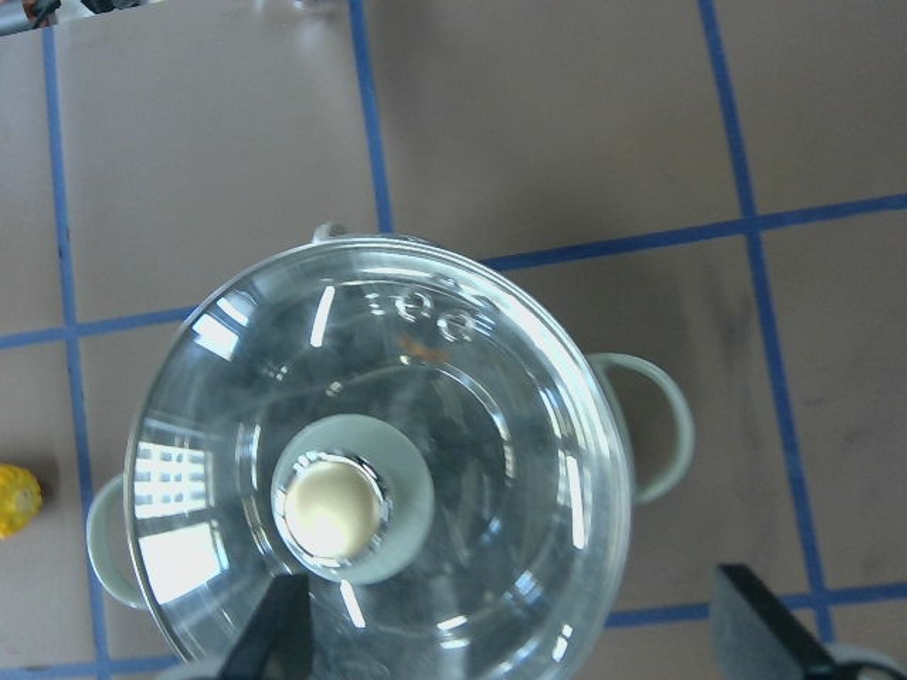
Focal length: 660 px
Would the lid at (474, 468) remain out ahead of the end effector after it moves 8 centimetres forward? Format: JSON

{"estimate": true}

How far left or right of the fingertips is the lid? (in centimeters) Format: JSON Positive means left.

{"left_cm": 0.4}

